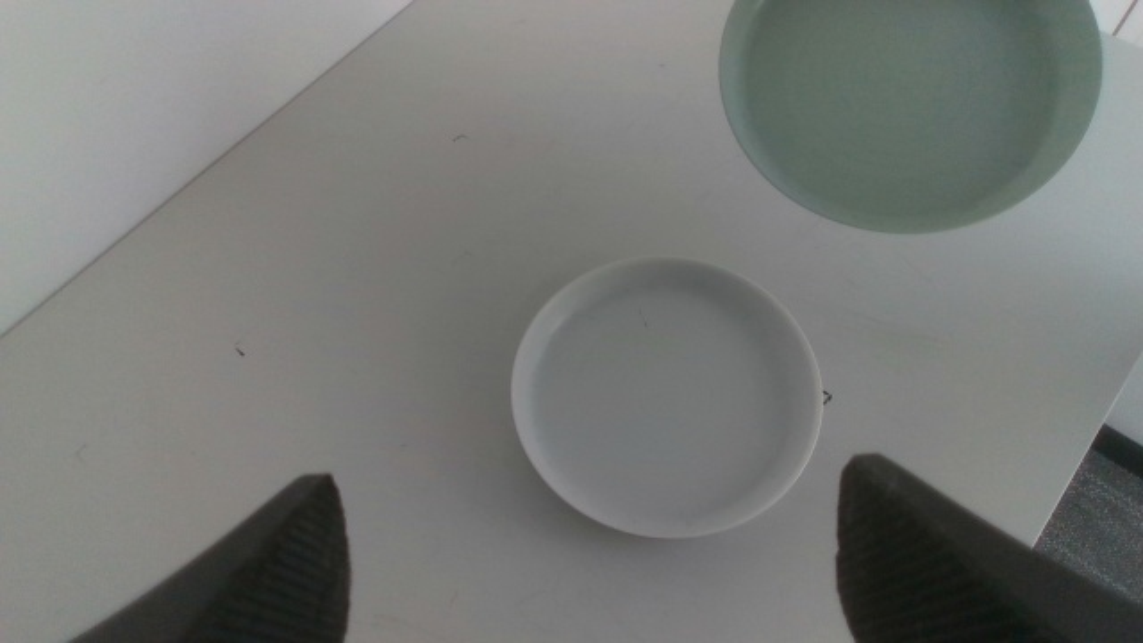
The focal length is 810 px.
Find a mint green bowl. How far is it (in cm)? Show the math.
Position in the image: (911, 104)
Edges: (727, 116), (1092, 116)
Size in pixels = 1092 - 727 = 365 px
True size ≈ 18.8 cm
Depth = focal length × true size / size in pixels = 810 × 18.8 / 365 = 41.7 cm
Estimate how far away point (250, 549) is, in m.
0.093
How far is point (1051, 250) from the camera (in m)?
0.545
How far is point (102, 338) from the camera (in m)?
0.567
